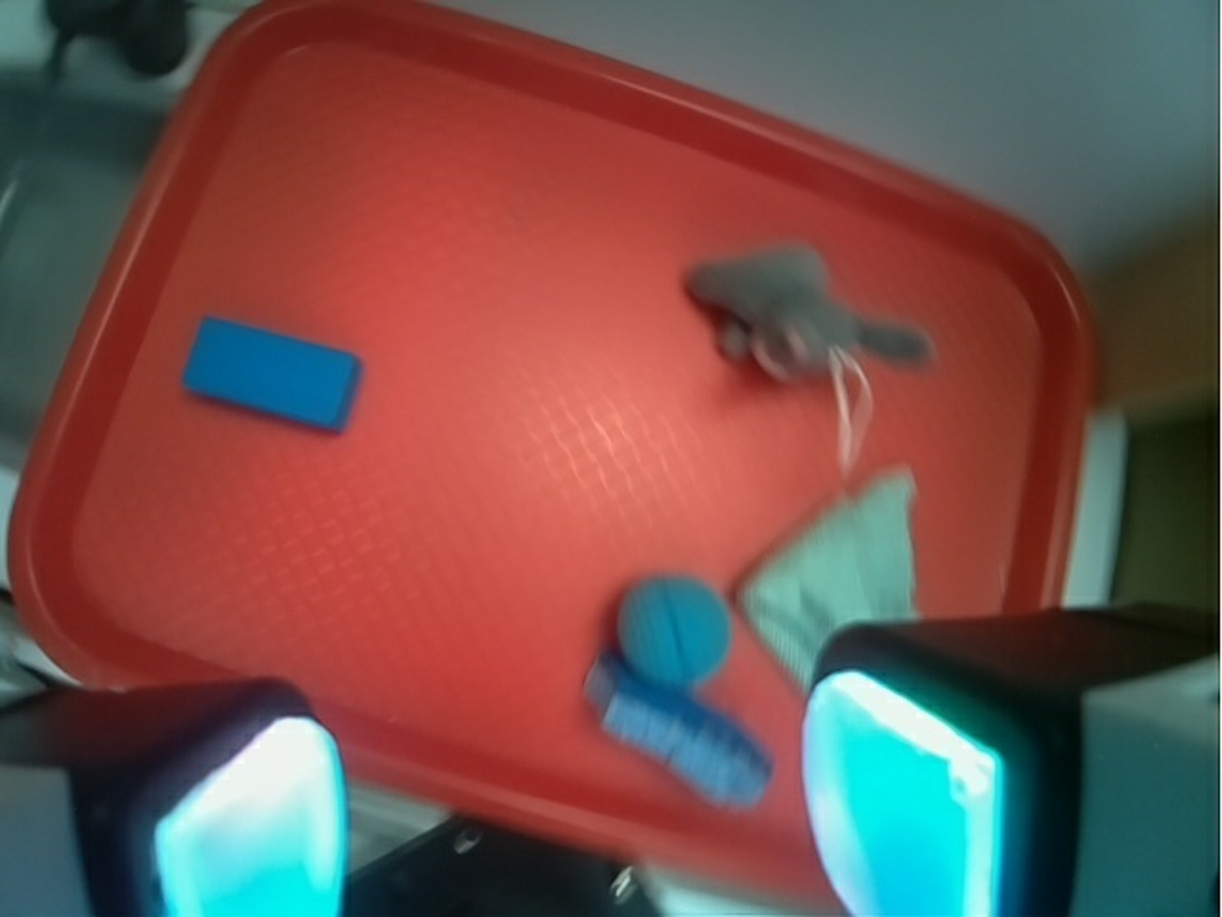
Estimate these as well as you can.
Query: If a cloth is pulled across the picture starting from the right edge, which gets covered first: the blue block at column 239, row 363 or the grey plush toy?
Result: the grey plush toy
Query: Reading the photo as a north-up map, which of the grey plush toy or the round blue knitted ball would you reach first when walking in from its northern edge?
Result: the grey plush toy
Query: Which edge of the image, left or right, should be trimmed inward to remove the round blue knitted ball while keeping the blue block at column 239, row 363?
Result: right
